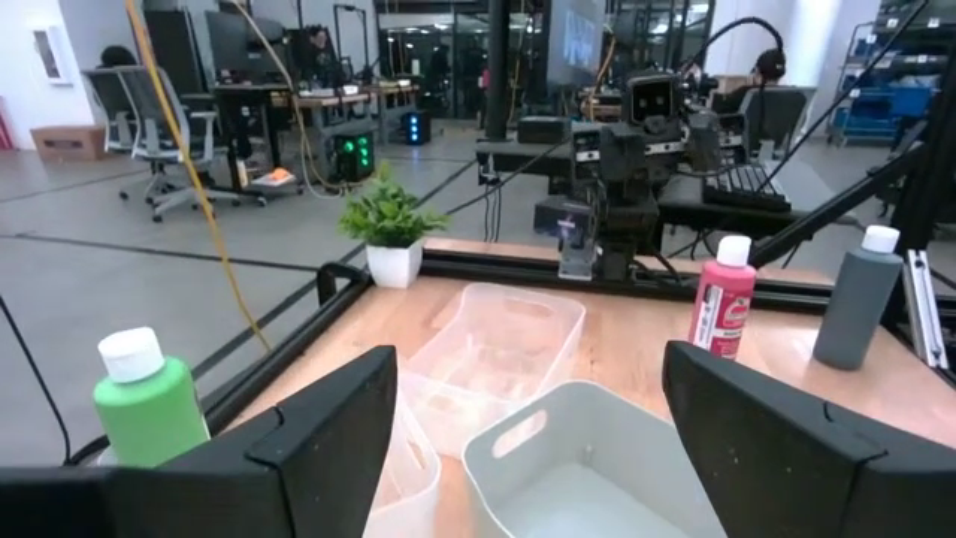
Operator question: is the red bottle on the right of the gripper?
Yes.

Range to the red bottle?
Approx. 45.9 centimeters.

